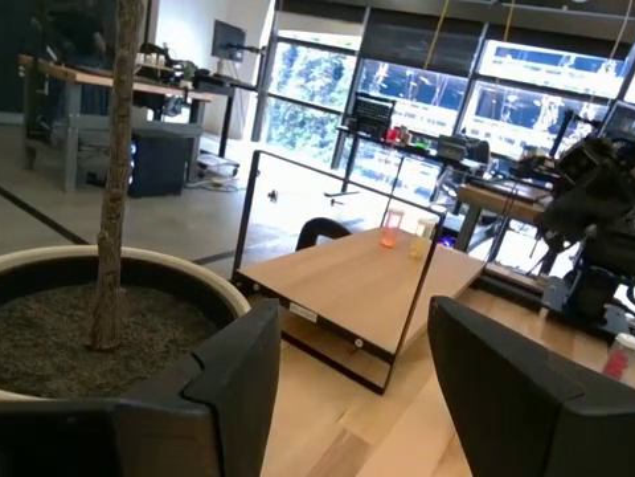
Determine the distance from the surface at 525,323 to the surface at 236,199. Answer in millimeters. Approximately 3256 millimeters
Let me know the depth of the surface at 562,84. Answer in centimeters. Approximately 358.5 centimeters
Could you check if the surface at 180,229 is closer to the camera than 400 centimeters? Yep
